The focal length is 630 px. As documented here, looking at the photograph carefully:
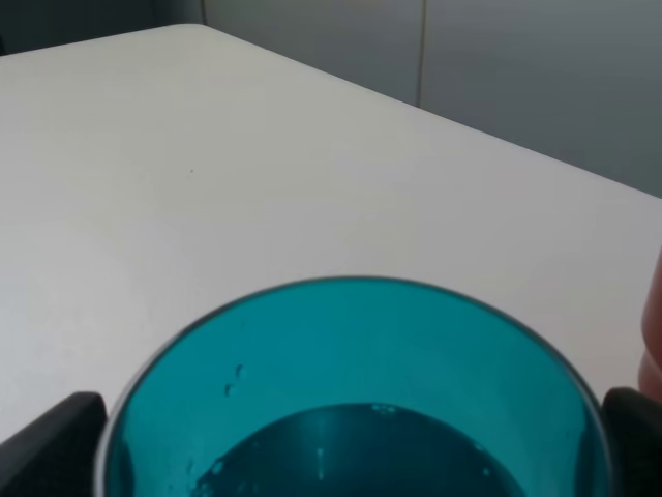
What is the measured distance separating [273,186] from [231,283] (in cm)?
9.5

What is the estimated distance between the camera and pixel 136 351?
256mm

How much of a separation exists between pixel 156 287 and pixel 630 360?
0.666 ft

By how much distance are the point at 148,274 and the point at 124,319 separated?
3.2cm

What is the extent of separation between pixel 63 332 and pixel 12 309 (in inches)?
1.19

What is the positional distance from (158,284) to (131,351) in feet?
0.145

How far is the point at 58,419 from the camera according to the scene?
0.348 ft

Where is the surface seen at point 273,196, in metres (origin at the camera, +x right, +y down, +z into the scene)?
(-0.034, -0.031, 0.361)

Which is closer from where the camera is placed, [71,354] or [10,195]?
[71,354]

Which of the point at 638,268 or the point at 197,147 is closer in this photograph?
the point at 638,268

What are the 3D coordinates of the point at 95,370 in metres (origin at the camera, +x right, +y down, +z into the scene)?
(-0.093, 0.047, 0.248)

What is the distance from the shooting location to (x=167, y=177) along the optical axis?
0.379 m

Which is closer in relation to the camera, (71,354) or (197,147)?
(71,354)

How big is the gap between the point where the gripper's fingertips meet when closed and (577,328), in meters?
0.175

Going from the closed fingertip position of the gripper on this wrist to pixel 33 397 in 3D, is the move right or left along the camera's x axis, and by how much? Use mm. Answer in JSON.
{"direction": "left", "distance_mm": 113}

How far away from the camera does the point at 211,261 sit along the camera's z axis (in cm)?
30.7

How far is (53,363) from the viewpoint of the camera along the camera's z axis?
0.820ft

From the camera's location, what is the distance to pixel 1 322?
10.56 inches

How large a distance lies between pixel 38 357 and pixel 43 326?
19 mm

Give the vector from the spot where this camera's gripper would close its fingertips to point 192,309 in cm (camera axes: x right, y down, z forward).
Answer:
(-6.4, -0.4, 15.8)

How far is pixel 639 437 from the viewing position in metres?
0.109

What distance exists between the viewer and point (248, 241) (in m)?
0.321

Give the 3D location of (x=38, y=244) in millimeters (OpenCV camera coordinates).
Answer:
(-147, -2, 317)

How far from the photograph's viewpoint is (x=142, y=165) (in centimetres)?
39.2
